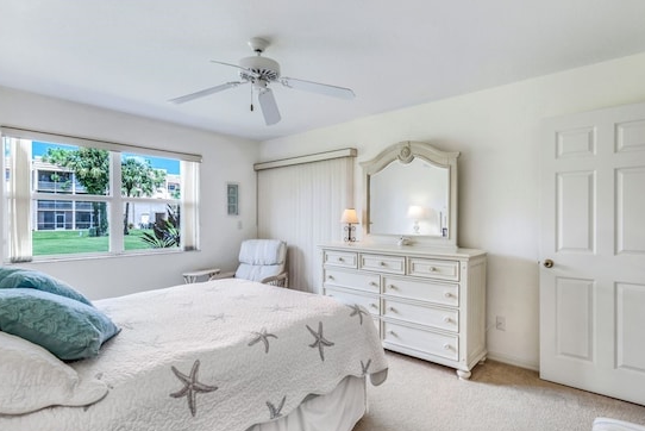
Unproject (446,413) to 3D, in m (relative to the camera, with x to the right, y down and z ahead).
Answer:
(0.81, 1.29, 2.05)

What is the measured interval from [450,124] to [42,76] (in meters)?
3.53

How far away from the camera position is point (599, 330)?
220 centimetres

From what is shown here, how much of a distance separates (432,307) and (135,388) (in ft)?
7.24

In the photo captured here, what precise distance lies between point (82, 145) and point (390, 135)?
3.16m

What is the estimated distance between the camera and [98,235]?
12.2 feet

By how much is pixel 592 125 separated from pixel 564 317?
1424 mm

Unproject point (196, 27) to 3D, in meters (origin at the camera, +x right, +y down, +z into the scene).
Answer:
(-0.75, -1.13, 2.10)

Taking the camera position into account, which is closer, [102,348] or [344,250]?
[102,348]

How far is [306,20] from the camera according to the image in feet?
6.50

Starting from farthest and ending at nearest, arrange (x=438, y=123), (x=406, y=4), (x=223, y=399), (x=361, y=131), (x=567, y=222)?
(x=361, y=131), (x=438, y=123), (x=567, y=222), (x=406, y=4), (x=223, y=399)

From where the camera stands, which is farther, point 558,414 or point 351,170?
point 351,170

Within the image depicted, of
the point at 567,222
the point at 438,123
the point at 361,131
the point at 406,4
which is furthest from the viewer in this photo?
the point at 361,131

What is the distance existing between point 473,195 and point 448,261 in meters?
0.77

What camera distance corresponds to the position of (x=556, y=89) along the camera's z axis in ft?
8.32

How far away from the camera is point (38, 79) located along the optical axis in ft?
9.68

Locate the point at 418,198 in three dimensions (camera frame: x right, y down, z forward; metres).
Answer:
(0.97, -0.17, 3.25)

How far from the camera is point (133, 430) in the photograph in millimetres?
1066

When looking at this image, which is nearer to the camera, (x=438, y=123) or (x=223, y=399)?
(x=223, y=399)

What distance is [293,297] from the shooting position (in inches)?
86.7

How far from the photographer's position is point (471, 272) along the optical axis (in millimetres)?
2586

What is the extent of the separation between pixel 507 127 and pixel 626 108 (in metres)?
0.80

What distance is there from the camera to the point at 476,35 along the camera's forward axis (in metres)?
2.06
